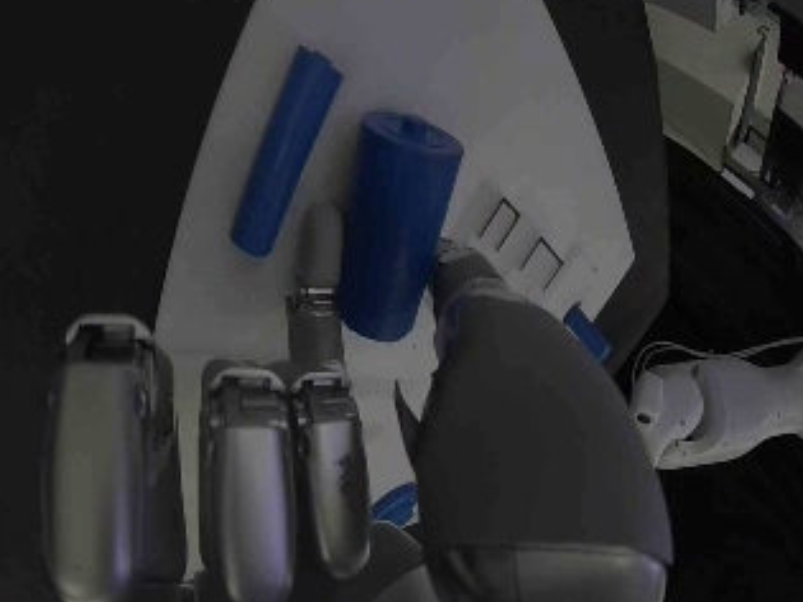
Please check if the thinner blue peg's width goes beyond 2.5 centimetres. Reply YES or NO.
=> NO
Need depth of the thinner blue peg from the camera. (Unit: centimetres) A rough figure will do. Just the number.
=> 9
